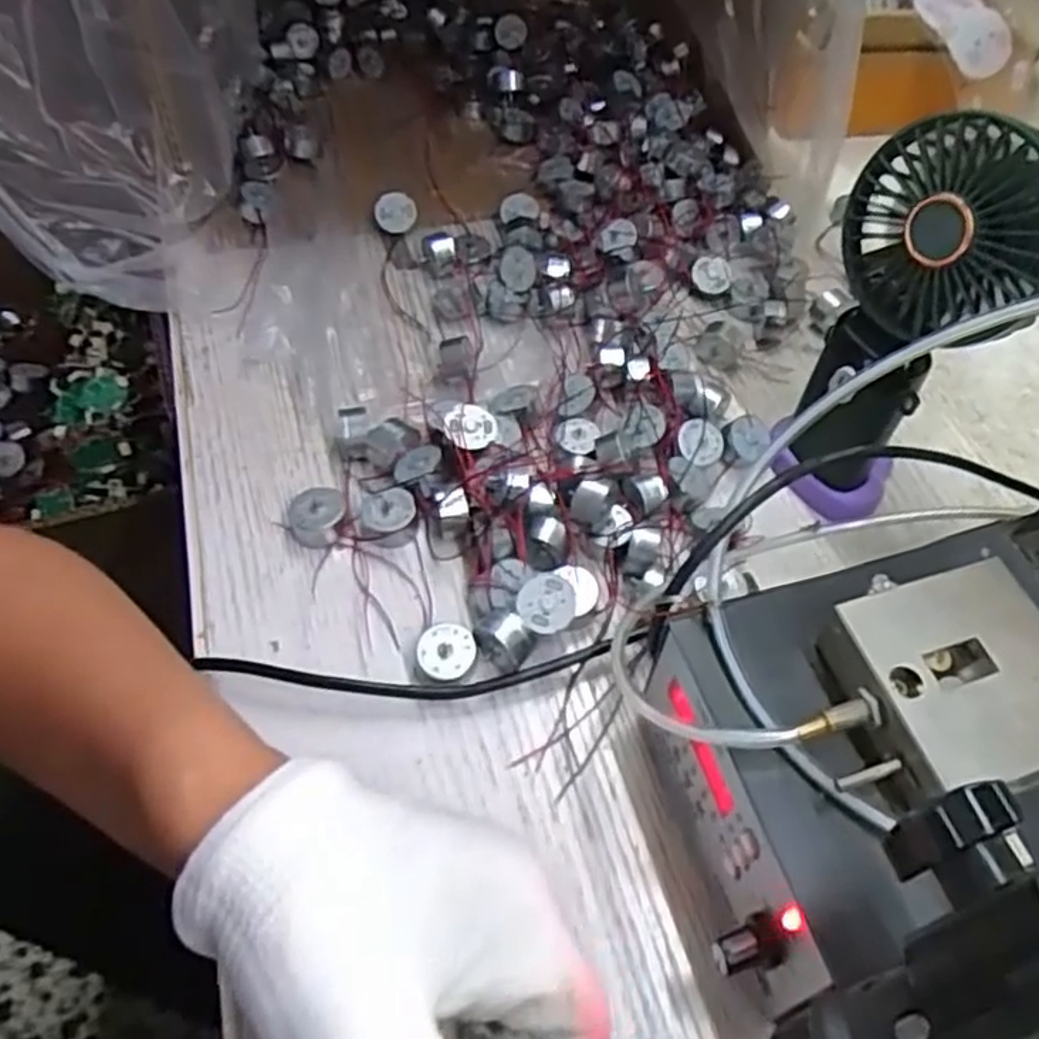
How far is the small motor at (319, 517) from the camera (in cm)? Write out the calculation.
Opposite edges: (284, 517), (346, 517)
True span ~ 2.7 cm
Span in pixels = 346 - 284 = 62 px
Focal length ~ 870 px
Depth = focal length * true span / span in pixels = 870 * 2.7 / 62 = 37.9 cm
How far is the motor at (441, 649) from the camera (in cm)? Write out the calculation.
Opposite edges: (413, 653), (478, 653)
True span ~ 2.5 cm
Span in pixels = 478 - 413 = 65 px
Depth = focal length * true span / span in pixels = 870 * 2.5 / 65 = 33.5 cm
